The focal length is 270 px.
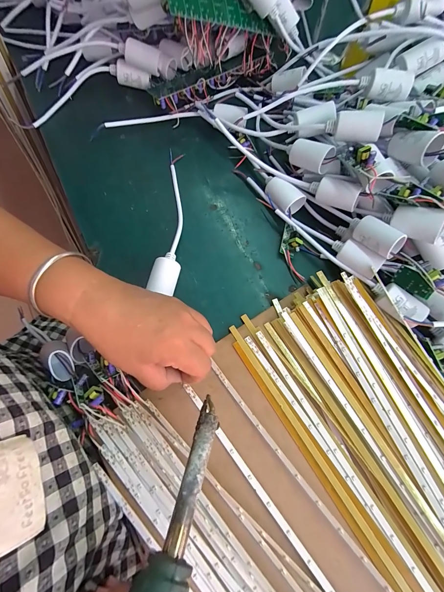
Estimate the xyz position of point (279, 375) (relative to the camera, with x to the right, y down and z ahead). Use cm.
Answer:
(5.7, 7.9, 27.2)

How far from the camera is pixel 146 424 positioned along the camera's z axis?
10.00 inches

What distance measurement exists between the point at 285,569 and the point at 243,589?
0.037m

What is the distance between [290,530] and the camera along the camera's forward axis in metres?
0.232

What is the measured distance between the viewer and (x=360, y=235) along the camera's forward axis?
28.4 cm

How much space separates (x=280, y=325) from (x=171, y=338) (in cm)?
12.4

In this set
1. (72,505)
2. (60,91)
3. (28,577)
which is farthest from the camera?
(60,91)

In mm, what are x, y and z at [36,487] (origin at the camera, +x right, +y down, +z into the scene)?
(-115, 119, 171)

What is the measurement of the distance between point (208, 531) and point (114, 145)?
0.440m

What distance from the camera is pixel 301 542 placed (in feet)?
0.752

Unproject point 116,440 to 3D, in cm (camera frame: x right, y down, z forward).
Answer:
(-9.5, 13.0, 24.8)

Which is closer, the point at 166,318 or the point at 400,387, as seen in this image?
the point at 166,318

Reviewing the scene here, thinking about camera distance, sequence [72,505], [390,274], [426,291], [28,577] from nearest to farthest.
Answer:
[28,577] < [72,505] < [426,291] < [390,274]

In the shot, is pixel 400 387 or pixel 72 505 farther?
pixel 400 387

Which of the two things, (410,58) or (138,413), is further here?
(410,58)

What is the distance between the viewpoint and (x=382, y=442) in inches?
9.63

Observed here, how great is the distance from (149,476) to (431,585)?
245 mm

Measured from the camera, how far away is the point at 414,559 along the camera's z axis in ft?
0.746

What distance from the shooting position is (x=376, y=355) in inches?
10.32

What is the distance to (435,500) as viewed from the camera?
0.228m

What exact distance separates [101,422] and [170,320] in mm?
123

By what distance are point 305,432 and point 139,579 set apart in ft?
0.543

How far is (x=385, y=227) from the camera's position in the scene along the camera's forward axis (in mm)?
269
